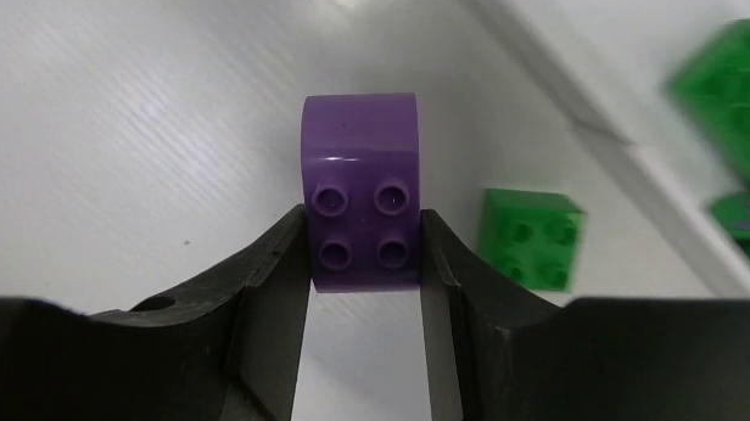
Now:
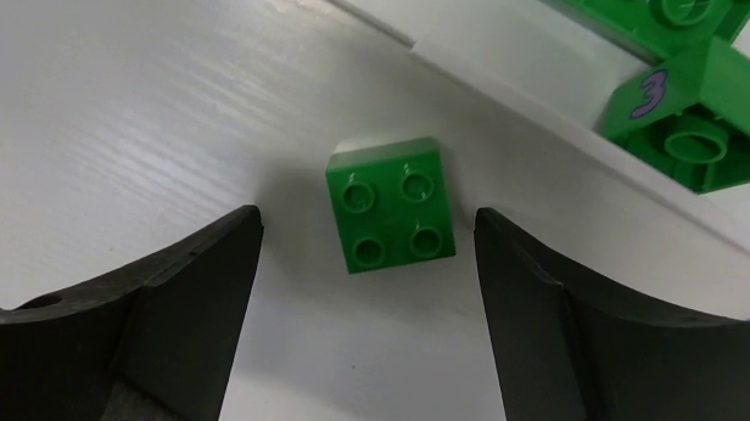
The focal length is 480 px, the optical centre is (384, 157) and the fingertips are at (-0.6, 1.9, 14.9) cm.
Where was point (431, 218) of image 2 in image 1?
[564, 262]
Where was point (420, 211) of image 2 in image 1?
[561, 255]
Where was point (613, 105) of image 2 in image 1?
[712, 210]
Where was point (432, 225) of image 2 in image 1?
[566, 268]
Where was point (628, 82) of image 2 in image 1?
[728, 196]
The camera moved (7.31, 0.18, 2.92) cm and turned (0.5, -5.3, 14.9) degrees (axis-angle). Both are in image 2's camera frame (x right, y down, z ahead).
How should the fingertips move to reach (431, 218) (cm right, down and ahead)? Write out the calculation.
Same point in image 1: (564, 262)
Lens distortion: small
Without the rotation = (564, 262) rotated by (-0.5, 5.3, -14.9) degrees = (639, 213)
Shift in x = 639 - 431 = 208 px
Pixels from centre = 639 - 384 = 255 px
Depth = (focal length * move right - pixels from centre * move ahead) / shift = (480 * 7.31 - 255 * 2.92) / 208 = (3508.8 - 744.6) / 208 = 2764.2 / 208 = 13.3 cm
Right of the camera = (x - centre x) * depth / focal length = (431 - 384) * 13.3 / 480 = 1.3 cm
Down from the camera = (y - centre y) * depth / focal length = (218 - 157) * 13.3 / 480 = 1.7 cm
Offset = (right, down, depth) - fingertips = (1.3, 1.7, 13.3) - (-0.6, 1.9, 14.9) = (1.9, -0.2, -1.6) cm
Would closing now pinch that exact spot? maybe
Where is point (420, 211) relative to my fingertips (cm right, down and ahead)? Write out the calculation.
Same point in image 1: (561, 255)
Lens distortion: small
Without the rotation = (561, 255) rotated by (-0.5, 5.3, -14.9) degrees = (634, 207)
Shift in x = 634 - 420 = 214 px
Pixels from centre = 634 - 384 = 250 px
Depth = (focal length * move right - pixels from centre * move ahead) / shift = (480 * 7.31 - 250 * 2.92) / 214 = (3508.8 - 730) / 214 = 2778.8 / 214 = 13.0 cm
Right of the camera = (x - centre x) * depth / focal length = (420 - 384) * 13.0 / 480 = 1.0 cm
Down from the camera = (y - centre y) * depth / focal length = (211 - 157) * 13.0 / 480 = 1.5 cm
Offset = (right, down, depth) - fingertips = (1.0, 1.5, 13.0) - (-0.6, 1.9, 14.9) = (1.6, -0.4, -1.9) cm
Would closing now pinch that exact spot? maybe
